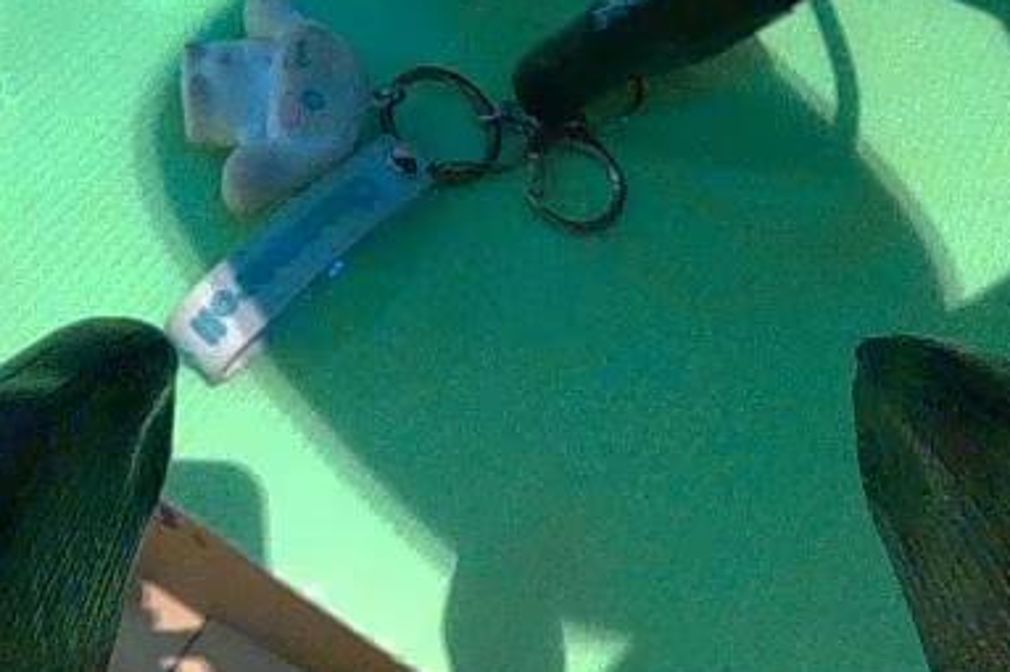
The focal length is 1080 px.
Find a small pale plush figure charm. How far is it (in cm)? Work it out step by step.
Location: (278, 98)
Endpoints: (202, 143), (341, 42)
Size in the image = √((341 - 202)² + (143 - 42)²) = 172 px
Real size ≈ 3.5 cm
Distance = focal length × real size / size in the image = 1080 × 3.5 / 172 = 22.0 cm
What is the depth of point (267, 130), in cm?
20.9
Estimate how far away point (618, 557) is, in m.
0.197
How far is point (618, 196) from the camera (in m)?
0.232
